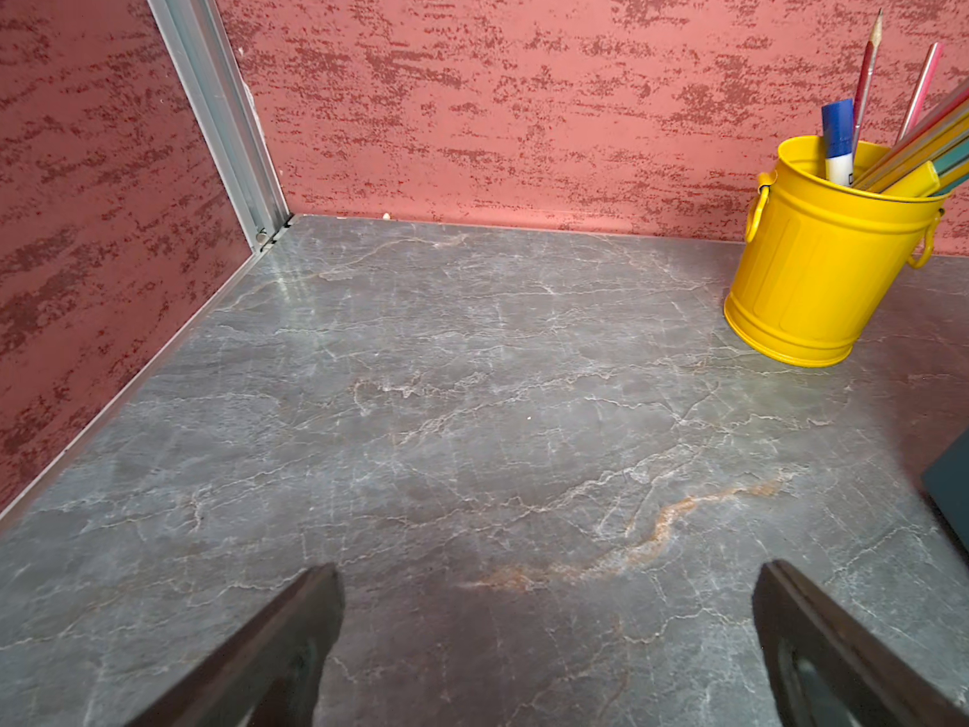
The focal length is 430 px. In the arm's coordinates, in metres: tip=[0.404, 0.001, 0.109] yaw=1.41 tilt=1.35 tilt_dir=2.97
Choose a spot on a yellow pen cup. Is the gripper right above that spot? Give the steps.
Yellow pen cup: pixel (831, 239)
Spot straight below the gripper: (531, 710)
Gap right in the picture ≈ 0.165 m
Gap up in the picture ≈ 0.185 m
Picture right, in the arm's axes = (cos(yaw), sin(yaw)) = (cos(1.41), sin(1.41)) = (0.160, 0.987)
Picture up, in the arm's axes = (-sin(yaw), cos(yaw)) = (-0.987, 0.160)
Move = gap right × picture right + gap up × picture up = 0.165 × (0.160, 0.987) + 0.185 × (-0.987, 0.160) = (-0.156, 0.192) m
Goal = tip + move = (0.404, 0.001) + (-0.156, 0.192) = (0.248, 0.193) m
Distance to move = √((-0.156)² + 0.192²) = 0.247 m
Lined up (within 0.02 m)? 0.247 ≥ 0.02, so no
